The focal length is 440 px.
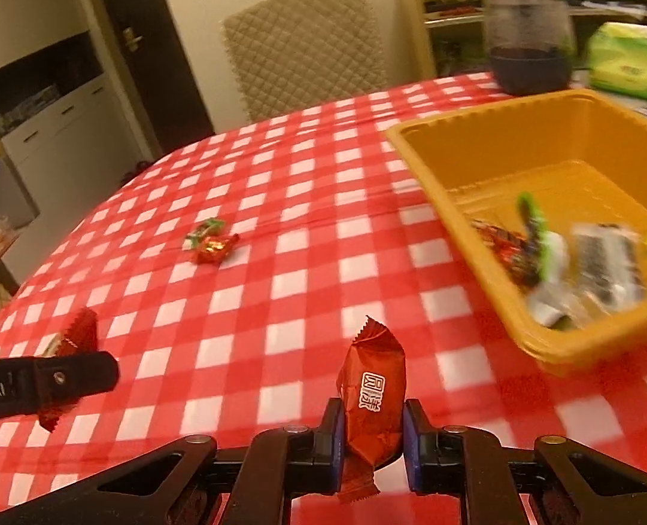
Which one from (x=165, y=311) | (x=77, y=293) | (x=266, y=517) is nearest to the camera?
(x=266, y=517)

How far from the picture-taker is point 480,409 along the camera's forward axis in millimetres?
213

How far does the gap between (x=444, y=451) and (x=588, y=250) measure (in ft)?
0.729

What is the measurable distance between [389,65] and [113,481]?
1479 millimetres

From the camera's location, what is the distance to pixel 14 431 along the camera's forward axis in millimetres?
306

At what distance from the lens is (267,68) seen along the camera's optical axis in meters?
1.192

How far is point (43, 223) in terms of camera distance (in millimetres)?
2095

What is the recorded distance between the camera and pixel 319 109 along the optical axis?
69.6 centimetres

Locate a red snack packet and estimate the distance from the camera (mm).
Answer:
(373,391), 130 mm

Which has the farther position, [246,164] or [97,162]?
[97,162]

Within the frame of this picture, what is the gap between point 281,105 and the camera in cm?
124.7

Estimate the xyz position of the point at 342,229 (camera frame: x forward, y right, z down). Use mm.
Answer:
(384, 16, -28)

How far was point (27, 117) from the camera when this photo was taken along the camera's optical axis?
216.7 cm

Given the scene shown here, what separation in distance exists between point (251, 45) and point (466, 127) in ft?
3.259

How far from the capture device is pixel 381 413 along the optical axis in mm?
125

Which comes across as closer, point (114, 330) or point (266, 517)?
point (266, 517)

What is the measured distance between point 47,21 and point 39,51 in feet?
0.759

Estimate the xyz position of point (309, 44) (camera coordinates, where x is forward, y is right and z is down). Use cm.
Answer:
(115.8, -5.3, -61.5)
